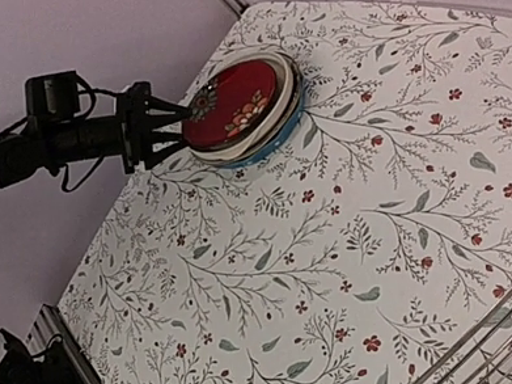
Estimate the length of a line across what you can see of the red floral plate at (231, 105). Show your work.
Real span ≈ 15.9 cm
Edge pixels: (188, 144), (272, 68)
Apparent span = √((272 − 188)² + (144 − 68)²) = 113 px
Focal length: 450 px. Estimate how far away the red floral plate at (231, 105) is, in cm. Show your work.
Distance from the camera = focal length × real span ÷ apparent span = 450 × 15.9 ÷ 113 = 63.3 cm
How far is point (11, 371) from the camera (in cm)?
57.2
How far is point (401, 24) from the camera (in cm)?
52.9
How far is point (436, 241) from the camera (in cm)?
40.6
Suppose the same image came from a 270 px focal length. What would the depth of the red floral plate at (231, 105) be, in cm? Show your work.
Distance from the camera = focal length × real span ÷ apparent span = 270 × 15.9 ÷ 113 = 38.0 cm
